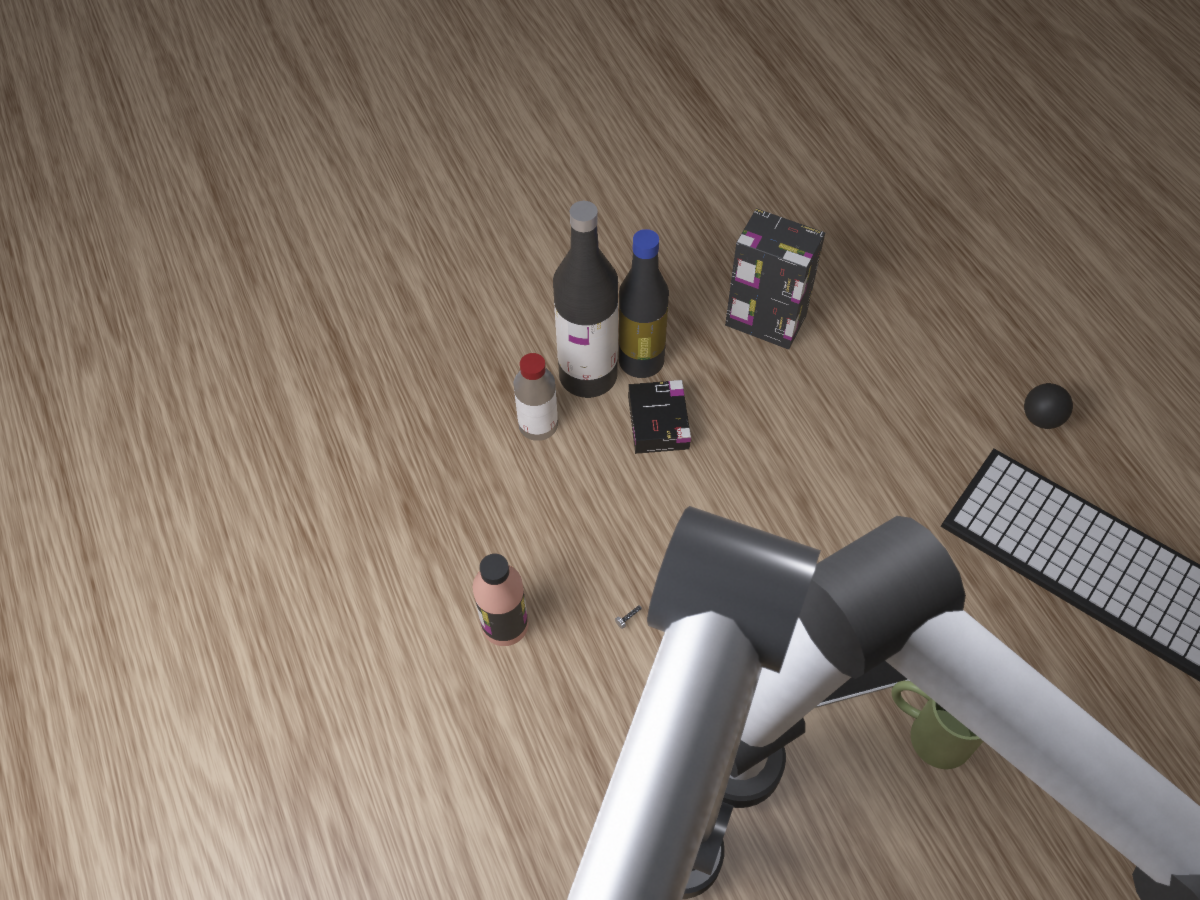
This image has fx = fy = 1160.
Looking at this photo, what's the depth of the bottle at (586, 310)?
(1) 4.4 ft
(2) 2.2 ft
-> 1
How far apart, point to point, are the box at (773, 277) and the bottle at (586, 310)?
(1) 0.2 ft
(2) 0.8 ft
(3) 0.3 ft
(4) 0.5 ft
-> 2
how far between point (655, 318) and point (665, 818)
(1) 3.0 ft
(2) 5.0 ft
-> 1
Camera-to-point (633, 892) range?
(1) 7.7 ft
(2) 0.8 ft
(3) 1.8 ft
(4) 3.7 ft
-> 3
Check the photo: how much farther is the box at (773, 277) than point (665, 818)?
(1) 11.0 ft
(2) 5.6 ft
(3) 2.9 ft
-> 3
Say whether point (556, 306) sits closer to the lens than point (21, 30) does.
(1) Yes
(2) No
-> 1
How far off is point (655, 318) from whoever took this picture?
(1) 2.3 ft
(2) 4.6 ft
-> 2
Under 7 ft from the camera, point (546, 418)?
(1) Yes
(2) No
-> 1
